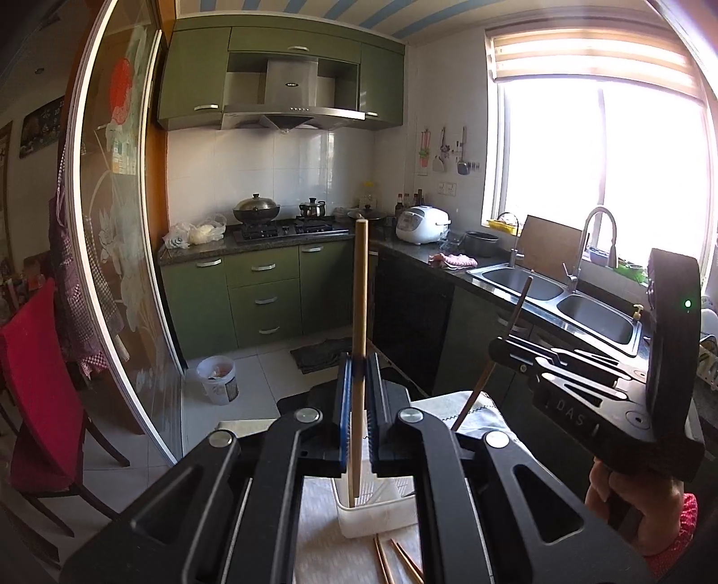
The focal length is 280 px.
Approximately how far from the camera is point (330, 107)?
6.104ft

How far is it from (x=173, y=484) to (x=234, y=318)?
1.747 meters

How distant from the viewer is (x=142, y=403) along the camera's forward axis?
0.703 metres

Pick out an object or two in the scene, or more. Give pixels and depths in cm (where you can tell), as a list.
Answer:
- steel double sink [561, 296]: 94.0 cm
- white plastic holder [377, 517]: 24.5 cm
- pale wooden chopstick [360, 291]
- white bucket [218, 378]
- darker brown chopstick [521, 305]
- red chair [41, 382]

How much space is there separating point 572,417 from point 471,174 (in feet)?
5.794

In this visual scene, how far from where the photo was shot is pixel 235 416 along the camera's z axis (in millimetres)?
1304

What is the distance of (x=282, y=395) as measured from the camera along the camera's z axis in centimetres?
150.3

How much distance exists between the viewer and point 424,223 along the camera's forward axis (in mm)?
1507

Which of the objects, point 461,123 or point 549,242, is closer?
point 549,242

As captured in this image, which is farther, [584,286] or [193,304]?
[193,304]

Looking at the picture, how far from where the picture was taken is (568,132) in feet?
3.154

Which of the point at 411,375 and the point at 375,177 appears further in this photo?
the point at 375,177

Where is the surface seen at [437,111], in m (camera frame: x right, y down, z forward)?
(0.573, -1.301, 1.591)

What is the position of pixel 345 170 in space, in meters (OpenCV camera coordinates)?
(-0.096, -1.039, 2.167)

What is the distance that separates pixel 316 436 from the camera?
7.5 centimetres

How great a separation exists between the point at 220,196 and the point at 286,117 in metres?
0.737

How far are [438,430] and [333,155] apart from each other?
2.332m

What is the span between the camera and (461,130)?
148.4 centimetres
